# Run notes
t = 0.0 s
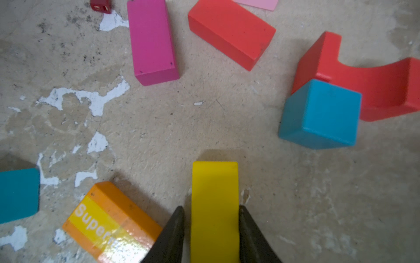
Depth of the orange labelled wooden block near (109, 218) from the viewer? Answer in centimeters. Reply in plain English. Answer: From the viewpoint of this photo, the orange labelled wooden block near (109, 218) is 8.5 centimeters away.
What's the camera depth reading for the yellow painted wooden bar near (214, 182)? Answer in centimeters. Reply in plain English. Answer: From the viewpoint of this photo, the yellow painted wooden bar near (214, 182) is 8.9 centimeters away.
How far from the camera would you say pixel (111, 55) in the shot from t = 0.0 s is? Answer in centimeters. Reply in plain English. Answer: The camera is separated from pixel (111, 55) in the shot from t = 0.0 s by 12.0 centimeters.
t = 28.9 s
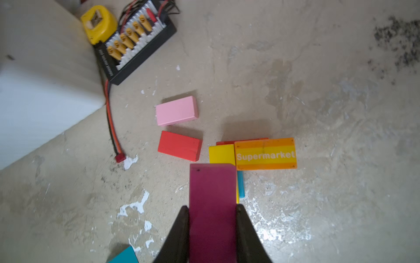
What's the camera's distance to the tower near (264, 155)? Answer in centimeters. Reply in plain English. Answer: The distance between the camera and the tower near (264, 155) comes out to 14.9 centimeters.
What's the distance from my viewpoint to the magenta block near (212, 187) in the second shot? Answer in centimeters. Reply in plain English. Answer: Relative to the camera, the magenta block near (212, 187) in the second shot sits at a depth of 8.4 centimeters.
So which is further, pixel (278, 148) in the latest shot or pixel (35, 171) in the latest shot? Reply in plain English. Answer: Looking at pixel (278, 148) in the latest shot and pixel (35, 171) in the latest shot, the one further back is pixel (35, 171) in the latest shot.
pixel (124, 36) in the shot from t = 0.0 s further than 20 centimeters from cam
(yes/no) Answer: No.
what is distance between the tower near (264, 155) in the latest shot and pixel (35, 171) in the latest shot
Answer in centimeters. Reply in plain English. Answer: The actual distance between the tower near (264, 155) in the latest shot and pixel (35, 171) in the latest shot is close to 44.4 centimeters.
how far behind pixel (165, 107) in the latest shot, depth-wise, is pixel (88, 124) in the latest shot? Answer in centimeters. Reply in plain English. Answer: Compared with pixel (165, 107) in the latest shot, pixel (88, 124) in the latest shot is farther from the lens by 5.7 centimeters.
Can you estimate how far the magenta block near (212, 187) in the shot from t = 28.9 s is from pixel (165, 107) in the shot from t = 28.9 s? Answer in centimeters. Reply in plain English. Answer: Measured in 3D, the distance from pixel (165, 107) in the shot from t = 28.9 s to the magenta block near (212, 187) in the shot from t = 28.9 s is 16.1 centimeters.
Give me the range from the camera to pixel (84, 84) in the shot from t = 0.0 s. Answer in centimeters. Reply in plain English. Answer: The distance between the camera and pixel (84, 84) in the shot from t = 0.0 s comes out to 11.6 centimeters.
